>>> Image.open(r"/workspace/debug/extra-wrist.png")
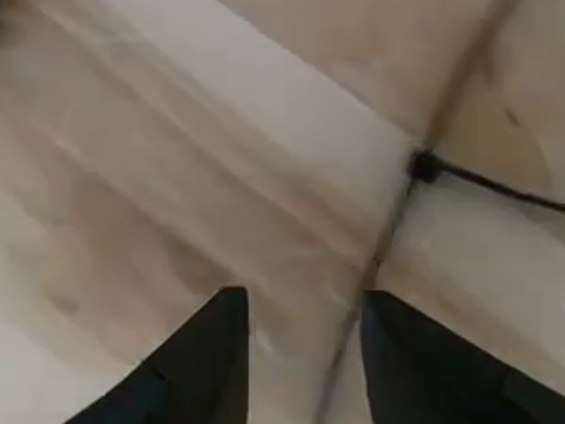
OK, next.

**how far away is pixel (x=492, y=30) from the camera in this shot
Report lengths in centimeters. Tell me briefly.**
Looks like 10.6 cm.

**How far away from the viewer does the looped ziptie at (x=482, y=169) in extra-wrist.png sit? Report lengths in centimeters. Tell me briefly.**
Around 11.0 cm.

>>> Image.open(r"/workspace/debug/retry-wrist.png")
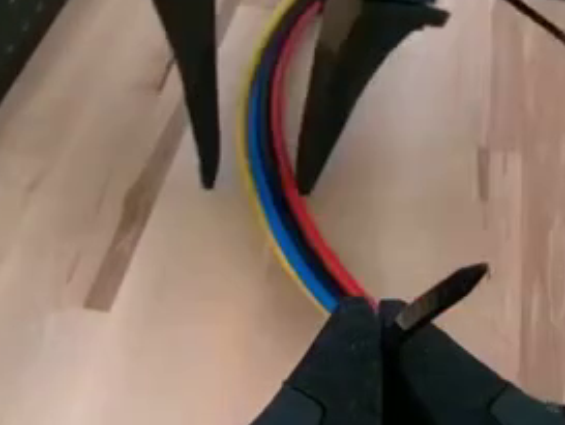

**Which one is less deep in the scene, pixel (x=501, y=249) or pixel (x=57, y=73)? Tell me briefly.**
Should be pixel (x=501, y=249).

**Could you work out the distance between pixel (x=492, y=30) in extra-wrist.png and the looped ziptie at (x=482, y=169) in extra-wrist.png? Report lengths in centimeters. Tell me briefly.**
Straight line: 2.4 cm.

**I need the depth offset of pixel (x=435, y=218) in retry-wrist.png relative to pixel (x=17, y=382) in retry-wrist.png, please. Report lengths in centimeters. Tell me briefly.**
Just about 4.0 cm.

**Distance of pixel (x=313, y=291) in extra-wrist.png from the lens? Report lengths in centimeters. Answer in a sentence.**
Its depth is about 12.1 cm.

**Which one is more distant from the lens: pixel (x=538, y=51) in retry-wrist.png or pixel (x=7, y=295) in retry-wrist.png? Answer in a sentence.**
The farther one is pixel (x=538, y=51) in retry-wrist.png.

